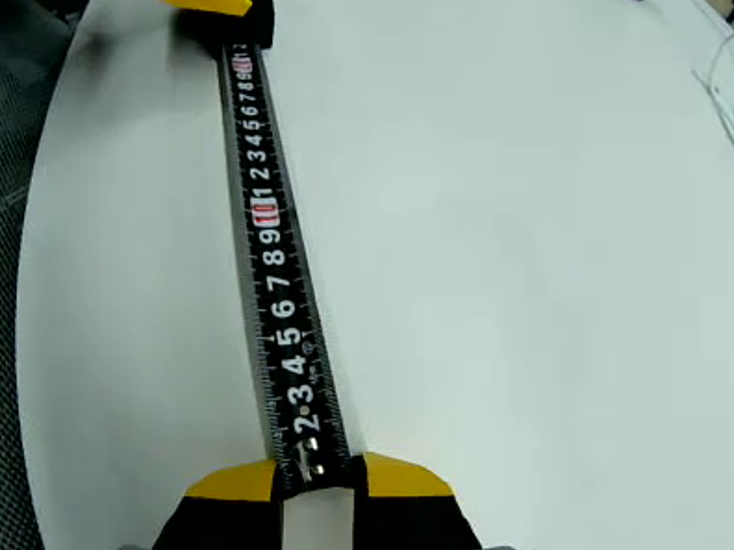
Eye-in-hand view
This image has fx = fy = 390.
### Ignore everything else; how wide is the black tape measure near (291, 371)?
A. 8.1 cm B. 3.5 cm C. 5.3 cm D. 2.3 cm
D.

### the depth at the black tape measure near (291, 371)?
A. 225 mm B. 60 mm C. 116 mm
C.

